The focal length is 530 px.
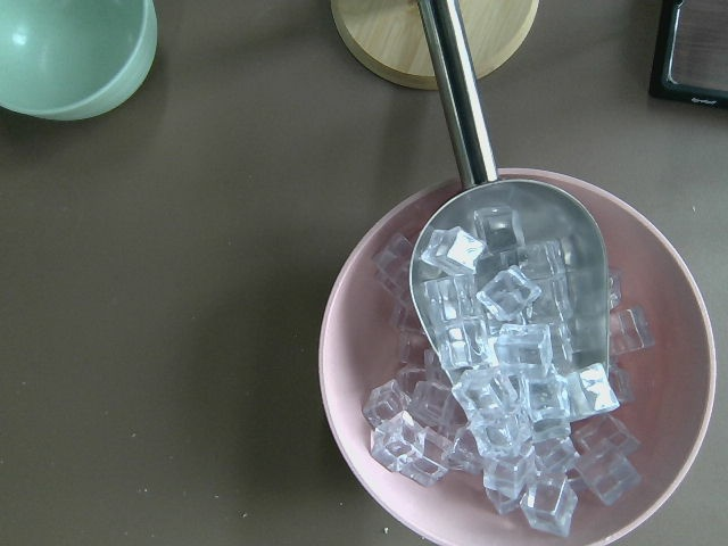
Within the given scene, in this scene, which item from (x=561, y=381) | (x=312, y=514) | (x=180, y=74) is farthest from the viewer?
(x=180, y=74)

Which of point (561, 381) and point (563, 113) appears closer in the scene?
point (561, 381)

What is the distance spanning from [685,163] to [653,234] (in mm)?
134

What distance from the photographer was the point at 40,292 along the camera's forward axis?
0.389 m

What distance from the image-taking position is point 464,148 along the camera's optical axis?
0.836 ft

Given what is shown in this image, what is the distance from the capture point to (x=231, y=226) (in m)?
0.384

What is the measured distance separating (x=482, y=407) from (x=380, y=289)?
0.096 m

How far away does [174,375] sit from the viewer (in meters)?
0.377

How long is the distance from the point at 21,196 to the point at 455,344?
13.52 inches

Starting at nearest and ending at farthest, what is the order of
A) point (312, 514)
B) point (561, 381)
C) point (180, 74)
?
point (561, 381), point (312, 514), point (180, 74)

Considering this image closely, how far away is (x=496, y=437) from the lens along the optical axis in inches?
10.84

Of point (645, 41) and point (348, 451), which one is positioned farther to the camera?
point (645, 41)

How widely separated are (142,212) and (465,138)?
0.253m

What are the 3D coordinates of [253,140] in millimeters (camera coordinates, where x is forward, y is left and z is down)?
(388, 83, -97)

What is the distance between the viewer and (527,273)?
0.277m

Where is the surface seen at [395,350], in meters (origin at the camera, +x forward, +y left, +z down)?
(0.350, -0.020, 0.053)

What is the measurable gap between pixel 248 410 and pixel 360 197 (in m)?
0.171

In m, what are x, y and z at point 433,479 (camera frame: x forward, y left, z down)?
(0.304, -0.040, 0.120)

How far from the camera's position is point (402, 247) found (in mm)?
306

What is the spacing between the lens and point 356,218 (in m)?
0.378

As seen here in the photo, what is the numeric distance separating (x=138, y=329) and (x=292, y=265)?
0.400 feet

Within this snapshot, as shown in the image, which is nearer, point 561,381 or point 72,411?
point 561,381

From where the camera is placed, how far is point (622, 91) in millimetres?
372
